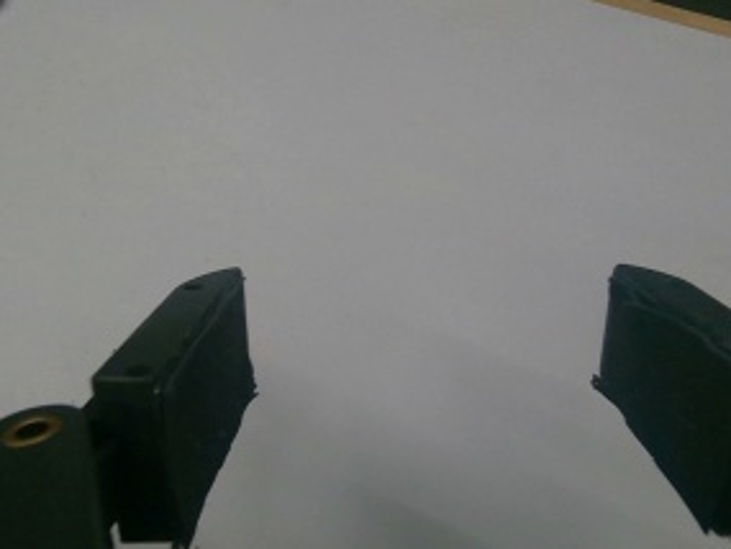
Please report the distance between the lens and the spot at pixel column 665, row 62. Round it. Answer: Estimated at 32 cm.
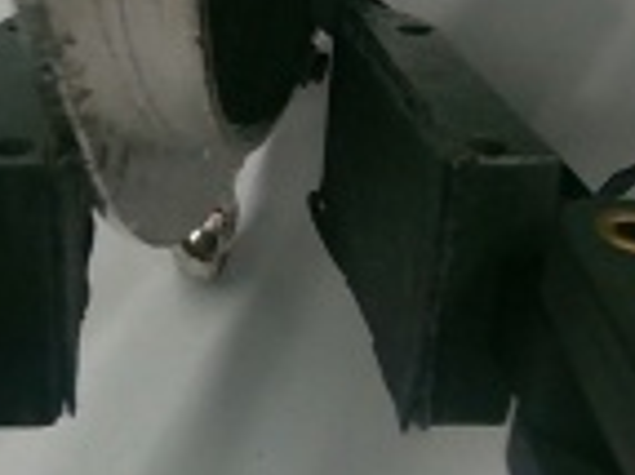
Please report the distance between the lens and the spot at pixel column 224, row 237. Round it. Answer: Estimated at 15 cm.
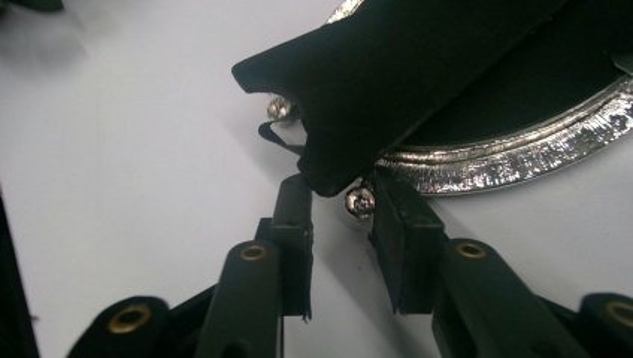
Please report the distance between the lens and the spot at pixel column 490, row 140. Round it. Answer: Estimated at 11 cm.
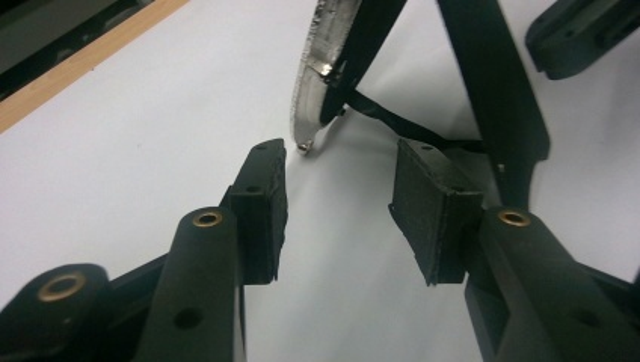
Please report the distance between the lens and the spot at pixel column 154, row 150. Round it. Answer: Estimated at 23 cm.
